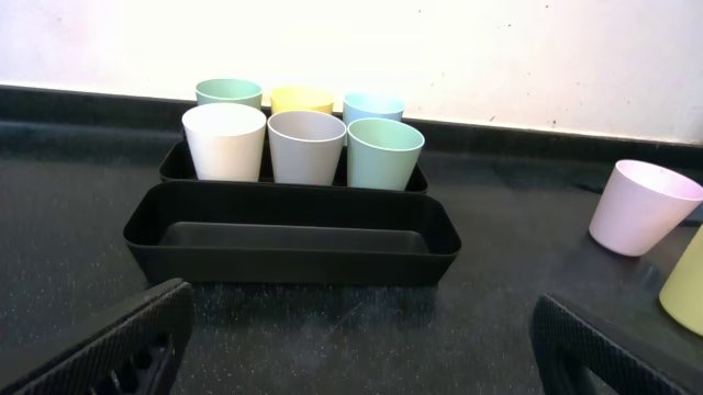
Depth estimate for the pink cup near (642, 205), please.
340 millimetres.
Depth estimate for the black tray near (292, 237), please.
332 millimetres.
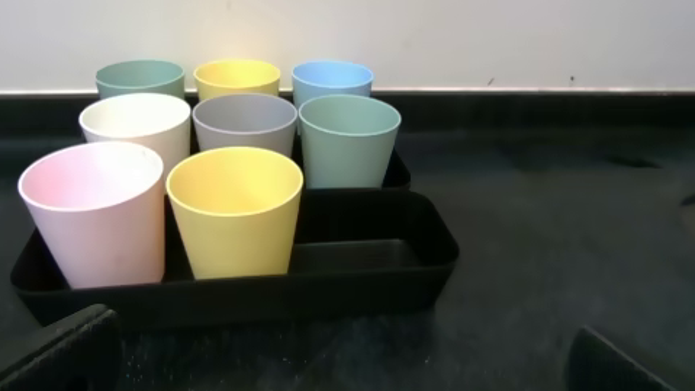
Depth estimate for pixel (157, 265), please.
288 millimetres.
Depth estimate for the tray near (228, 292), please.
261 millimetres.
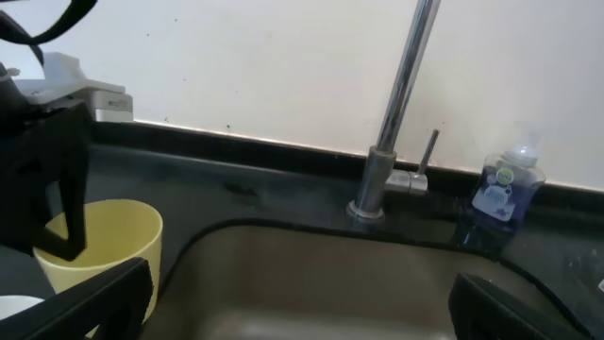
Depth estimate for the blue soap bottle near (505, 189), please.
435 millimetres.
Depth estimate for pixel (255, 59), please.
443 millimetres.
